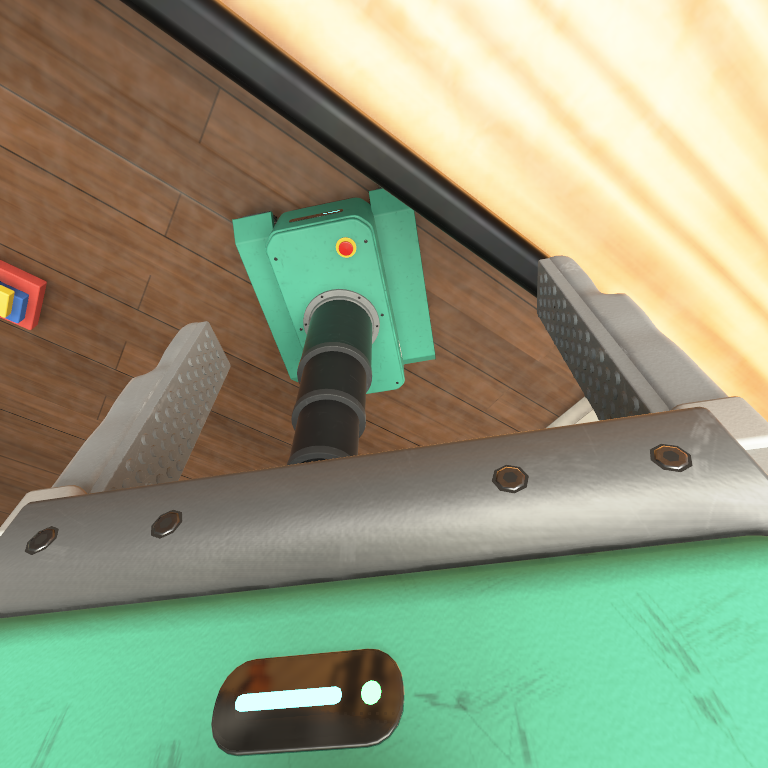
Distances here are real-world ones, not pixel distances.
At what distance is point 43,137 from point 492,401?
151.3 centimetres

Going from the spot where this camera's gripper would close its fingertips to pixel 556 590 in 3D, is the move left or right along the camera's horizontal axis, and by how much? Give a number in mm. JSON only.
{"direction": "right", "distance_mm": 22}

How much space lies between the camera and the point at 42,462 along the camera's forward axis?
1.80 meters

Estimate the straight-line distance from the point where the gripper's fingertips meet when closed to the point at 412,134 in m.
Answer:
0.21

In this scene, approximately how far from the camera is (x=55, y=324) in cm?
140.3

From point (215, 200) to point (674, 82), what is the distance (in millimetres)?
1136

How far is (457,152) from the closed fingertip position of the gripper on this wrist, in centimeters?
21.8

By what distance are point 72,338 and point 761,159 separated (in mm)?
1712

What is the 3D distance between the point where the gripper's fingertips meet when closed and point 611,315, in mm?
75

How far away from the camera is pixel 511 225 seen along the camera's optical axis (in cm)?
34.1

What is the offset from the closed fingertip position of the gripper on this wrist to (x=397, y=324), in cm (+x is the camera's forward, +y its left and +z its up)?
(111.4, -4.3, 14.9)

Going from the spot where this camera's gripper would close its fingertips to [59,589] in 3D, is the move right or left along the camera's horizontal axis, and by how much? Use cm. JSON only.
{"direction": "left", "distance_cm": 4.0}

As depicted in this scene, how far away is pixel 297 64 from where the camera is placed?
25.9cm

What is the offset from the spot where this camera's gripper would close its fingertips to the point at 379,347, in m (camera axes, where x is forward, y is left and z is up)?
(1.034, 0.008, 0.076)

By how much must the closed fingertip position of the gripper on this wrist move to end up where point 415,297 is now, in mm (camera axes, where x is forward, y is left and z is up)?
(1062, -91, 217)

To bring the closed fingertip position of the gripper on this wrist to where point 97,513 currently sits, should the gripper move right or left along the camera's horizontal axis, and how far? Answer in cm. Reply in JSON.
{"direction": "left", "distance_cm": 4.2}

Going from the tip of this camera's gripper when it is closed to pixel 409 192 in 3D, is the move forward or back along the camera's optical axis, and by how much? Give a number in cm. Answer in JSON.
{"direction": "forward", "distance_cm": 14.6}

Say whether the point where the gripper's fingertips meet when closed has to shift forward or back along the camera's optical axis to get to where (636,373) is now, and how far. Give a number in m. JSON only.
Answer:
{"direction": "back", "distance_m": 0.061}

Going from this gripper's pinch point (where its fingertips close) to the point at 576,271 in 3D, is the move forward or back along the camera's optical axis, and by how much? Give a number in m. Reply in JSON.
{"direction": "back", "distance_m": 0.024}

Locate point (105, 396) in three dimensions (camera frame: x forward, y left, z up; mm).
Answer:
(1588, 1011, -45)
